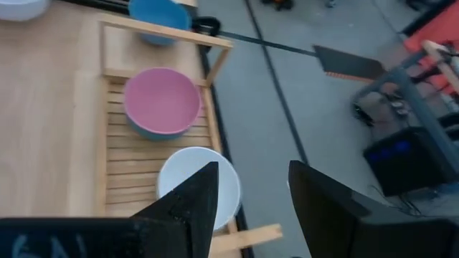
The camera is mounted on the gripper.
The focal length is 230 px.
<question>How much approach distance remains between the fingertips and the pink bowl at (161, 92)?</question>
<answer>Approximately 39.7 centimetres.</answer>
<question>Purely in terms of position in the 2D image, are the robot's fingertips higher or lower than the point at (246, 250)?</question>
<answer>Higher.</answer>
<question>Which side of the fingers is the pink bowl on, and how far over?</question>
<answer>Left: 15.9 centimetres.</answer>
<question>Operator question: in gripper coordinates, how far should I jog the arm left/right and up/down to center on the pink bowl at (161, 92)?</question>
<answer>Left: 15.9 centimetres, down: 4.2 centimetres.</answer>
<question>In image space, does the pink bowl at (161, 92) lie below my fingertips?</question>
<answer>No.</answer>
